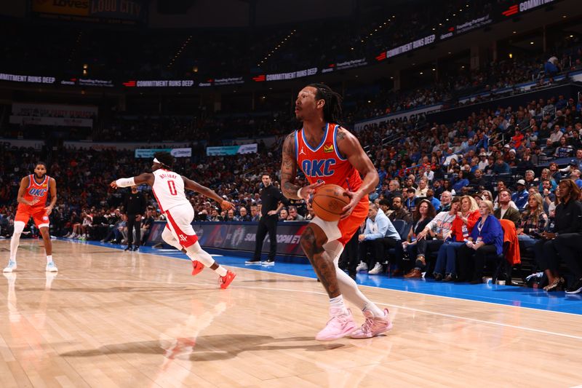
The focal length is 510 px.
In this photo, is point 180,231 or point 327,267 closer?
point 327,267

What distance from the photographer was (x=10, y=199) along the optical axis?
31.2 m

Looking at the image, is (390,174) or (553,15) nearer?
(390,174)

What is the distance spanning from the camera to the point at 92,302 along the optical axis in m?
5.44

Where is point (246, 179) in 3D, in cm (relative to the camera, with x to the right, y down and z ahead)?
(-238, -79, 2736)

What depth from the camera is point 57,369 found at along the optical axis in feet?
9.31

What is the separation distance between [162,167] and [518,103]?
1504 cm

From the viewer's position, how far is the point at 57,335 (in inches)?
147

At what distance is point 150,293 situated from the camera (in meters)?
6.34

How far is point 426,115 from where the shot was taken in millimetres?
22766

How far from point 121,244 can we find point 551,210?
15.1 meters

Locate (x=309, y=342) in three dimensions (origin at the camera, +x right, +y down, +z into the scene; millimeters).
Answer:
(134, 1069, 3639)

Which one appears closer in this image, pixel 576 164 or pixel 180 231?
pixel 180 231

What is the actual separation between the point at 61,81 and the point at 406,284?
3520cm

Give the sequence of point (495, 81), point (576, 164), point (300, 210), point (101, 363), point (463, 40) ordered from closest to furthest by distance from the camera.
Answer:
point (101, 363) → point (576, 164) → point (300, 210) → point (495, 81) → point (463, 40)

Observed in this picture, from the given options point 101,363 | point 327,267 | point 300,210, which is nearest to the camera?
point 101,363

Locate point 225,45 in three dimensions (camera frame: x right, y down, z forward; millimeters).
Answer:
(-5156, -11753, 40000)

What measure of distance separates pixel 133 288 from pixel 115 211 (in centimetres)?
1676

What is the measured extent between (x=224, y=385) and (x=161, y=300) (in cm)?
332

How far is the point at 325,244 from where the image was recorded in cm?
374

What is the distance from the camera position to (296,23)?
36750 mm

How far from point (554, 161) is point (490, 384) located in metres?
12.1

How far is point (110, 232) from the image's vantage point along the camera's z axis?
832 inches
